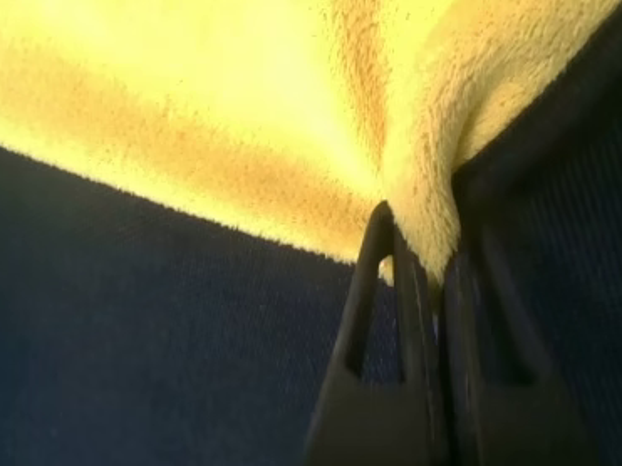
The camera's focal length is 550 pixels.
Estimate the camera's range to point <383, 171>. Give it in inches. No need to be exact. Roughly 5 in.
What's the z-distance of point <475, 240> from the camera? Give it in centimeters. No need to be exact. Roughly 11 cm.
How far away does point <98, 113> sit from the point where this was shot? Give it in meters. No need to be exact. Roughly 0.15 m.
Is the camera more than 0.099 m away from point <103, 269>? Yes.
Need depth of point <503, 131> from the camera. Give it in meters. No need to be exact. Roughly 0.11 m.
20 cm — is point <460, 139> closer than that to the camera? Yes.
